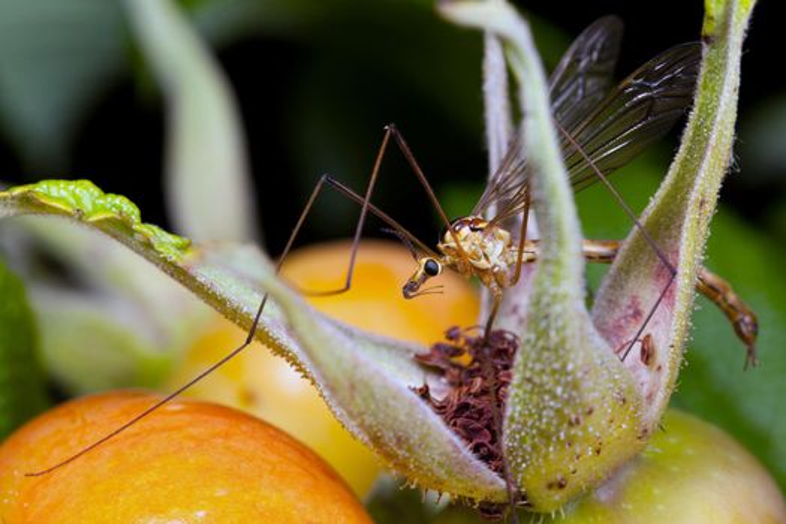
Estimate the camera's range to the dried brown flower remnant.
The dried brown flower remnant is at a depth of 0.097 m.

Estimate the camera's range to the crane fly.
The crane fly is at a depth of 0.109 m.

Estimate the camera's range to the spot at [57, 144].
The spot at [57, 144] is at a depth of 0.152 m.

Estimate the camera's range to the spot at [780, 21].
The spot at [780, 21] is at a depth of 0.147 m.

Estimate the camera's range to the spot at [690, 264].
The spot at [690, 264] is at a depth of 0.094 m.

